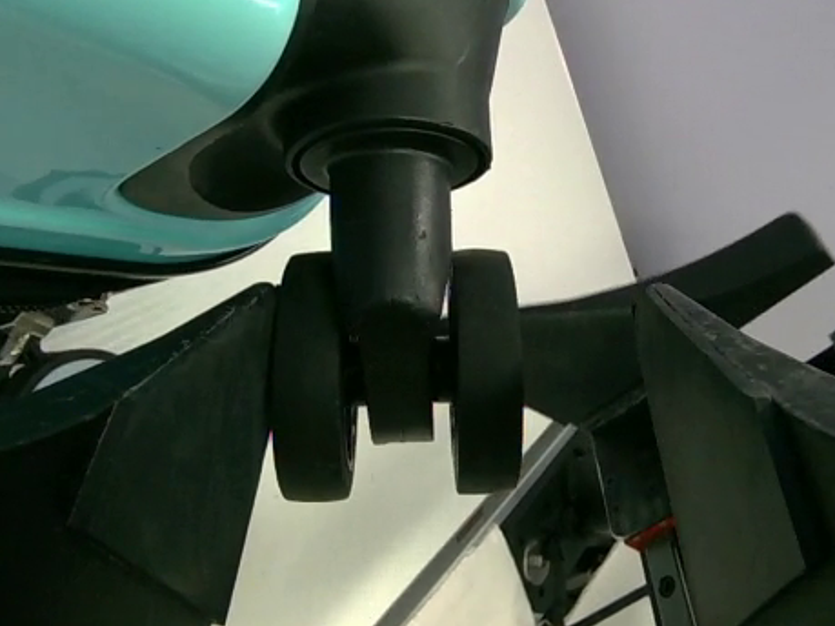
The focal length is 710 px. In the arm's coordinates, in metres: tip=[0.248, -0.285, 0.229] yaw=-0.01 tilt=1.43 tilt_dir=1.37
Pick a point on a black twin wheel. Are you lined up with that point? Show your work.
Black twin wheel: at (488, 375)
Going straight down, the gripper lands at: (459, 295)
Offset right in the image ≈ 0.003 m
Offset up in the image ≈ -0.017 m
Image right, in the arm's axes = (cos(yaw), sin(yaw)) = (cos(-0.01), sin(-0.01)) = (1.000, -0.010)
Image up, in the arm's axes = (-sin(yaw), cos(yaw)) = (0.010, 1.000)
Move = offset right × image right + offset up × image up = 0.003 × (1.000, -0.010) + (-0.017) × (0.010, 1.000) = (0.003, -0.017) m
New position = tip + move = (0.248, -0.285) + (0.003, -0.017) = (0.251, -0.302) m
Length of the move = √(0.003² + (-0.017)²) = 0.017 m
Lined up (within 0.02 m)? 0.017 < 0.02, so yes
